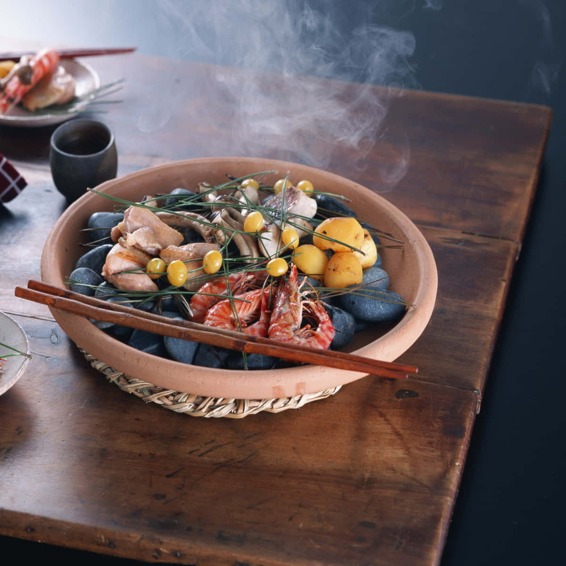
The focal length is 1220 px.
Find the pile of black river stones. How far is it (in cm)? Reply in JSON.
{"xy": [214, 357], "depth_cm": 71.9}
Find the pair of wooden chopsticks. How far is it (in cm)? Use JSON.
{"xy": [205, 331], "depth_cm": 70.5}
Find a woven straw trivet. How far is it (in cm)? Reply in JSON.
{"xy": [201, 401], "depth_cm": 72.6}
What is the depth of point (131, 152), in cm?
98.0
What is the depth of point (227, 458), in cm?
71.8
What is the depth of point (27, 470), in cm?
71.3
